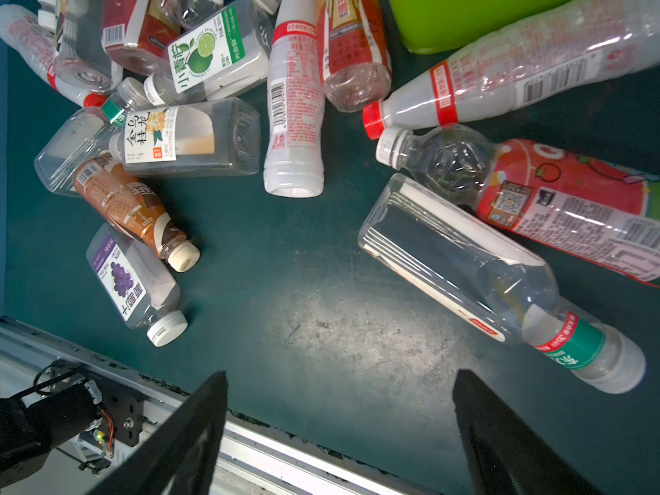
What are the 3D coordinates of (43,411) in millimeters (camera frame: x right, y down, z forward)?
(-361, 193, 372)

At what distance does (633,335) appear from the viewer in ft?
0.69

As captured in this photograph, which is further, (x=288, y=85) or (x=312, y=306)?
(x=312, y=306)

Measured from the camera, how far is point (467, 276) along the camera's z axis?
0.19 meters

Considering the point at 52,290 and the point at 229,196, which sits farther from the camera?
the point at 52,290

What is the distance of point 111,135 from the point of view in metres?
0.34

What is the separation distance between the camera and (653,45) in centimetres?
14.7

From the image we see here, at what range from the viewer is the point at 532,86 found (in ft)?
0.58

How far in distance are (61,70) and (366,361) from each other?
488 mm

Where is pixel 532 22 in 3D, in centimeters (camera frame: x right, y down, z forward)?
(13.5, -14.0, 17.3)

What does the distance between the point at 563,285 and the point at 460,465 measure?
0.579 feet

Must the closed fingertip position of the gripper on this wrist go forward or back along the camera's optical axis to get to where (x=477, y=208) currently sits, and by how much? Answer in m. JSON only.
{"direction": "forward", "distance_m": 0.104}

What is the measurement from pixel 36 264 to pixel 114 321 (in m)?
0.20

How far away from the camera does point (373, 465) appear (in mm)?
294

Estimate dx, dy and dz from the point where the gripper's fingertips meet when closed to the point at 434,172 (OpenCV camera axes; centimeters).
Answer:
(7.8, -9.8, 10.7)

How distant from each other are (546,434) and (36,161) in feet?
1.99

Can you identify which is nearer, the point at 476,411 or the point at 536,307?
the point at 476,411

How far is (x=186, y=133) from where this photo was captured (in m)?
0.28

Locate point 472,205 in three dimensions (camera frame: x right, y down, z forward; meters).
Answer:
(0.107, -0.030, 0.203)

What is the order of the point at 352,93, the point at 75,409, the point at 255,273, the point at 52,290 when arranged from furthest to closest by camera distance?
the point at 52,290 → the point at 75,409 → the point at 255,273 → the point at 352,93

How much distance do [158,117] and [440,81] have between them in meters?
0.28

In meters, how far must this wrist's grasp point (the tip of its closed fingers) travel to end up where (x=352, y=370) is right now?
0.21

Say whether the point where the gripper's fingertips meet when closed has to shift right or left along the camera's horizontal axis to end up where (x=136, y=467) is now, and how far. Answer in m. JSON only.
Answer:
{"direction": "left", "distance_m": 0.042}

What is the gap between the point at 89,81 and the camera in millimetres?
352

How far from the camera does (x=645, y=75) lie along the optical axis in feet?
0.63

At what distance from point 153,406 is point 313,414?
9.42 inches

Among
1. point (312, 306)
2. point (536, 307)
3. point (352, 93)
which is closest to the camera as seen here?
point (536, 307)
